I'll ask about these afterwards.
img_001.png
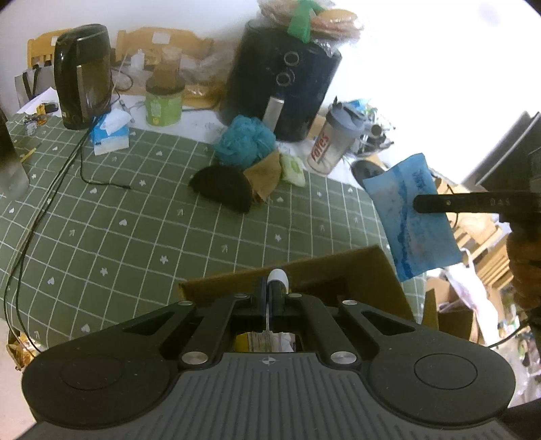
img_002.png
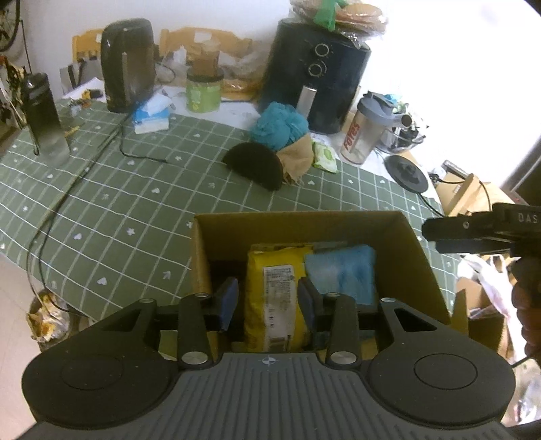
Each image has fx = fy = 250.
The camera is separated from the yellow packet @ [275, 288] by 24.9 centimetres.
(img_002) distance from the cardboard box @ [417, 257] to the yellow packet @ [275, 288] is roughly 17.5 centimetres
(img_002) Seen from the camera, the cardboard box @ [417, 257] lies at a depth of 26.3 centimetres.
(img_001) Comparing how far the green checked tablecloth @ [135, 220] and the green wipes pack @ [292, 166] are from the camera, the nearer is the green checked tablecloth.
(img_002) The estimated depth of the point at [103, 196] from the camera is 39.5 centimetres.
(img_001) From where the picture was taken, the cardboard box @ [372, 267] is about 31.7 centimetres away.
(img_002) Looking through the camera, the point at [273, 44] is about 49.4 centimetres away.
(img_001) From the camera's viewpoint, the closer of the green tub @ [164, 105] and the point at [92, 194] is the point at [92, 194].
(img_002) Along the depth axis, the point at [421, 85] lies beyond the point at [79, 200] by 31.6 centimetres.
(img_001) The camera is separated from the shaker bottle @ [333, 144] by 51.8 centimetres.
